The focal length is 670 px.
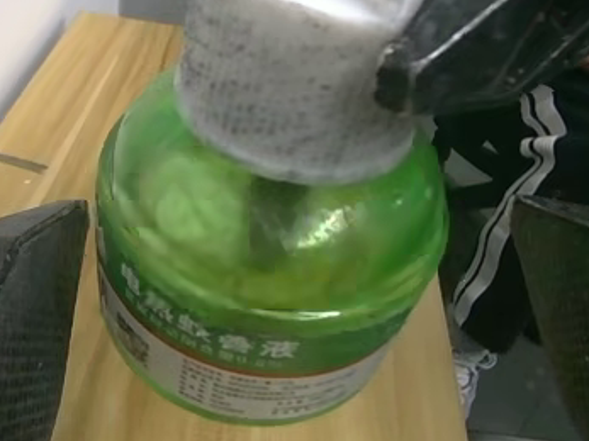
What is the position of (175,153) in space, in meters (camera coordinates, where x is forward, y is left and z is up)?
(0.080, 0.015, 0.008)

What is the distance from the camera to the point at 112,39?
21.40 inches

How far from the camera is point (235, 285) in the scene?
0.079m

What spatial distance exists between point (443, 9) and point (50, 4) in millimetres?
531

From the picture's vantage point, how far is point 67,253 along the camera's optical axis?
0.086m

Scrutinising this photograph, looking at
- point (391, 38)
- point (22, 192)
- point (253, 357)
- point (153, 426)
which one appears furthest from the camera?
point (22, 192)

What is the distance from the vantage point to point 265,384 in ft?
0.293

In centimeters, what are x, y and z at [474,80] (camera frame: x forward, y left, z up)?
(6.7, -1.8, 1.4)

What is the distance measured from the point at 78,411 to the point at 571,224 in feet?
0.863

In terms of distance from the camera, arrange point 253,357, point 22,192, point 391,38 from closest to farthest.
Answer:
1. point 391,38
2. point 253,357
3. point 22,192

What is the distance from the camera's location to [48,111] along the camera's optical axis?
0.457 m

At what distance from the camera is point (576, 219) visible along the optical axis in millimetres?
87

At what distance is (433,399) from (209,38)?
301 millimetres

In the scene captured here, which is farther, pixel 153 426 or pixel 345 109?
pixel 153 426

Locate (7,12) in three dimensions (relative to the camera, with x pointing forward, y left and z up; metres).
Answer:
(0.439, 0.199, 0.143)

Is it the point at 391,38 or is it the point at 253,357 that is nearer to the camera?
the point at 391,38

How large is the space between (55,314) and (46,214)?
0.042 feet

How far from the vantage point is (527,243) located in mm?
97

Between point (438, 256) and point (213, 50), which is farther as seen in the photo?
point (438, 256)

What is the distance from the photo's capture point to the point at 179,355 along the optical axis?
88 mm

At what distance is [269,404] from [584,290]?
0.043 metres

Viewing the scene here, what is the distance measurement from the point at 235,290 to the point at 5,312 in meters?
0.025

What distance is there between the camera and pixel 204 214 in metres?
0.079
